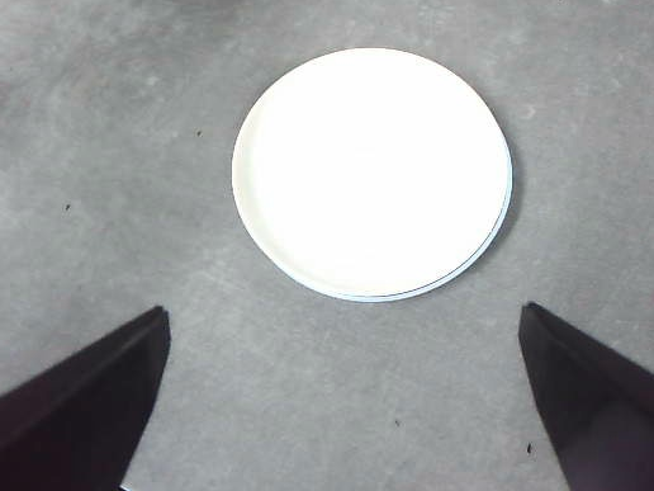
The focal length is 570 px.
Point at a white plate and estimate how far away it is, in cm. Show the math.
Pixel: (371, 170)
Edge pixels: (279, 268), (464, 82)
Apparent size = √((464 − 279)² + (268 − 82)²) = 262 px
Physical size ≈ 20.5 cm
Depth = focal length × physical size ÷ apparent size = 570 × 20.5 ÷ 262 = 44.6 cm
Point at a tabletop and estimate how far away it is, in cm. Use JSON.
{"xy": [83, 74], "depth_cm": 53.7}
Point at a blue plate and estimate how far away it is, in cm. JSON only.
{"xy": [502, 223], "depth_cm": 42.1}
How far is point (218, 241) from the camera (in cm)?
44.3
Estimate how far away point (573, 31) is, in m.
0.49
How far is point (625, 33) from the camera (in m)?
0.48
